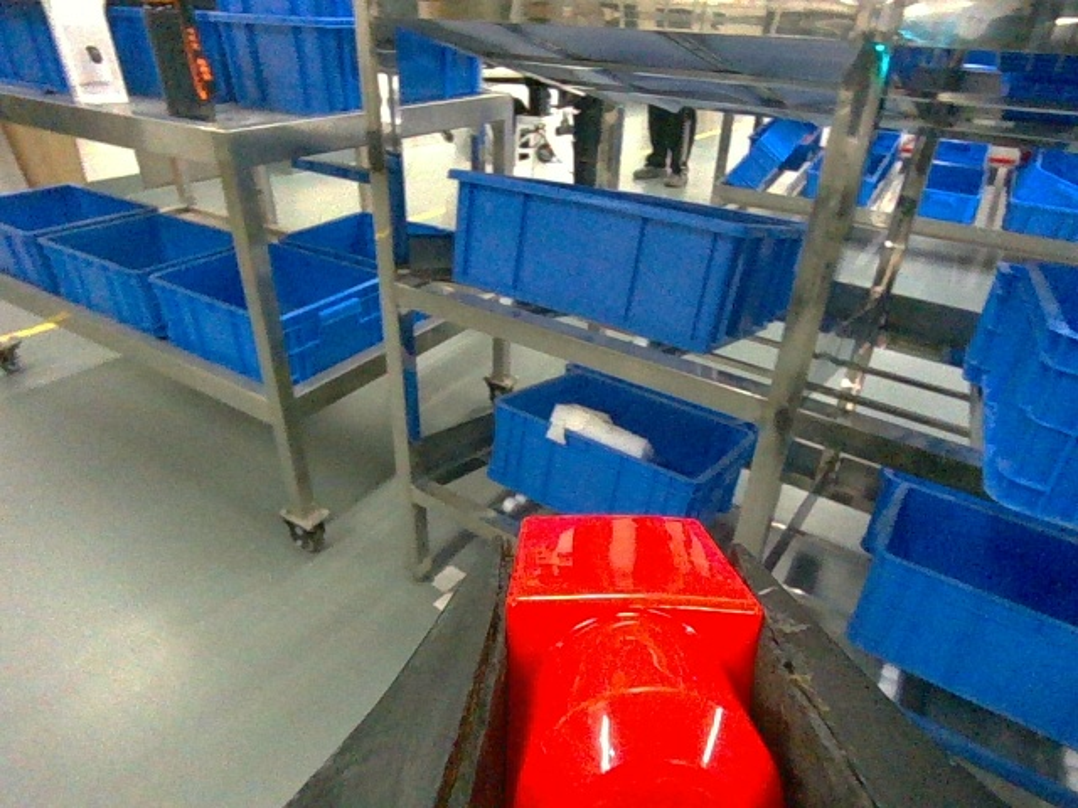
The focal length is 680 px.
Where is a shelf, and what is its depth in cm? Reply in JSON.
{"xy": [809, 287], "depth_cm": 73.9}
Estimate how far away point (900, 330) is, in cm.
140.1
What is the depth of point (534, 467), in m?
1.27
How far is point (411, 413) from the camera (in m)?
1.25
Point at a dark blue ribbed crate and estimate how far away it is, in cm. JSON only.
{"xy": [615, 253], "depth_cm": 93.1}
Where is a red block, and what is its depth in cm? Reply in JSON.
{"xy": [632, 675], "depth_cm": 6.9}
